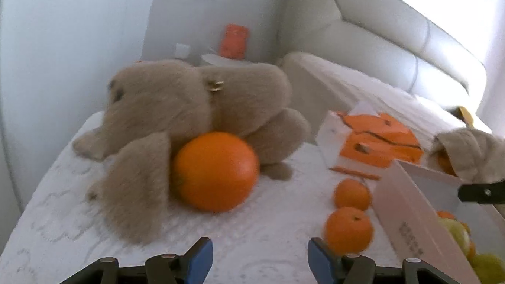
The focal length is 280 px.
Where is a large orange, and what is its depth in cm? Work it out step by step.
Pixel: (215, 171)
Endpoints: (178, 152), (251, 189)
Apparent size = √((251 - 178)² + (189 - 152)²) = 82 px
Physical size ≈ 7.0 cm
Depth = focal length · physical size / apparent size = 280 · 7.0 / 82 = 23.9 cm
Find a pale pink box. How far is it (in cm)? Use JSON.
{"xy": [409, 193], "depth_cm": 27.4}
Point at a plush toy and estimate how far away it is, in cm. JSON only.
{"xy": [161, 104], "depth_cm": 21.8}
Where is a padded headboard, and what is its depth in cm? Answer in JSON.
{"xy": [339, 18], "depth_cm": 131.2}
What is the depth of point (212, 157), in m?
0.221
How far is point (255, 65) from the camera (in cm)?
26.7
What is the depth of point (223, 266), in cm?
20.4
